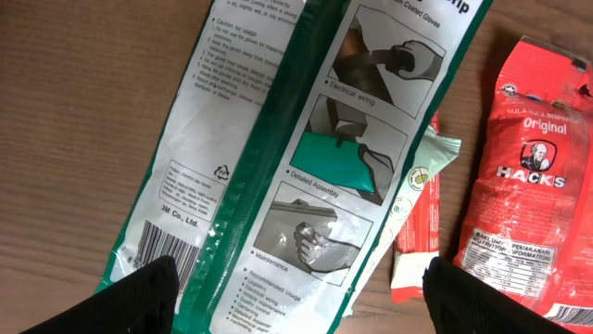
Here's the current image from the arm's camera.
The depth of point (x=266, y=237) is 151 millimeters.
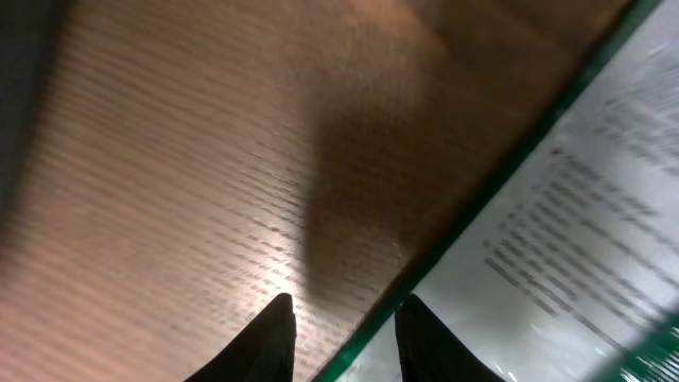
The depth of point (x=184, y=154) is 117 millimeters.
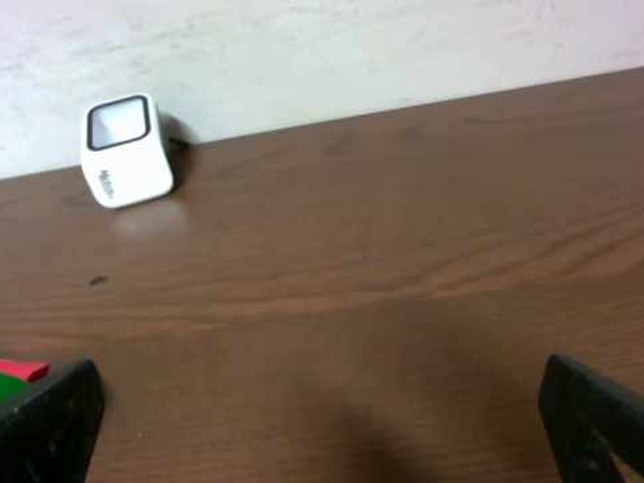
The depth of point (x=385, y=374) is 260 millimeters.
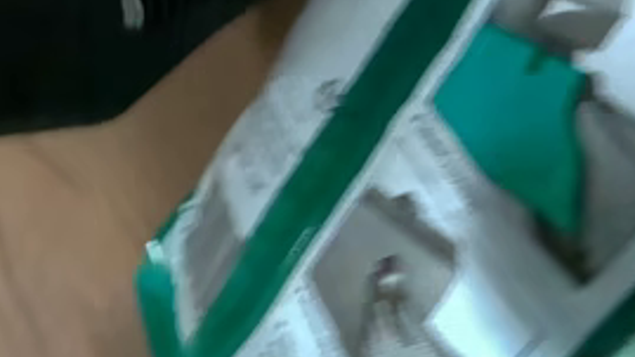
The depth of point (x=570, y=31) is 120 millimeters.
